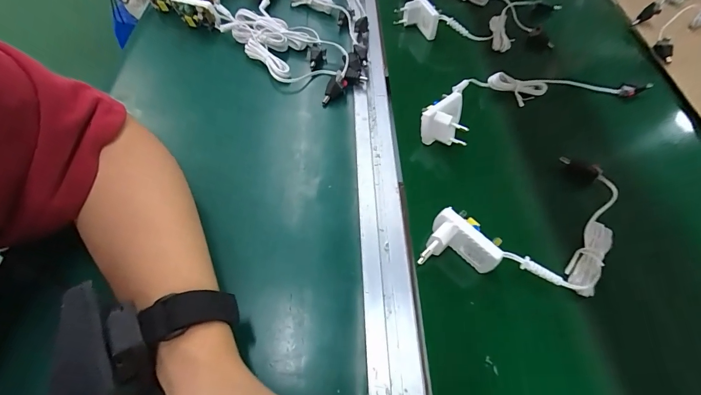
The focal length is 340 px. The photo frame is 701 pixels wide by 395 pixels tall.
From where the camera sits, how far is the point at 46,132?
0.731 feet

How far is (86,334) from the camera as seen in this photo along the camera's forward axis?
0.183 metres

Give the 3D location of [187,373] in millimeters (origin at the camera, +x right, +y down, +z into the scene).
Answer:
(-90, 97, 188)

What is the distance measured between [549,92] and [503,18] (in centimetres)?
15.2

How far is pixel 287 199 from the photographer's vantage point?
1.068ft

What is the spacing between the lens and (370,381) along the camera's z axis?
0.797 feet

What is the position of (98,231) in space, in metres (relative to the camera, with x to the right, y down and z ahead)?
(-0.177, 0.024, 0.239)

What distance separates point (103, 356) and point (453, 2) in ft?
2.090

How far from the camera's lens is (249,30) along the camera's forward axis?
0.463 meters

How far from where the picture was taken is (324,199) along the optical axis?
32.7cm

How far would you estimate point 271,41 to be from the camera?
0.450 meters

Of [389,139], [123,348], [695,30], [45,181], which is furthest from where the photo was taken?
[695,30]

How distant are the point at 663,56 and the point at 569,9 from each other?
412mm

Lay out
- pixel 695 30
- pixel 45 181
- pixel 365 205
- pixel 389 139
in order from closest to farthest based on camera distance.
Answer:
pixel 45 181 < pixel 365 205 < pixel 389 139 < pixel 695 30

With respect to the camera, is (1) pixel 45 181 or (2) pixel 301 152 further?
(2) pixel 301 152

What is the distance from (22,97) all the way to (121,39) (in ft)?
3.755

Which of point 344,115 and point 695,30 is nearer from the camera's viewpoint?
point 344,115

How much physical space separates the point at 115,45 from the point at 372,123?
1106mm

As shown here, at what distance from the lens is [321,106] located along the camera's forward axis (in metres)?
0.402

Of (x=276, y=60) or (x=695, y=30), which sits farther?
(x=695, y=30)

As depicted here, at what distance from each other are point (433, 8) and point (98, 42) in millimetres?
1103

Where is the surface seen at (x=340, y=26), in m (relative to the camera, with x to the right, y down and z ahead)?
(-0.014, -0.247, 0.493)

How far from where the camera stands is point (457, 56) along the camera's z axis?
0.503 meters
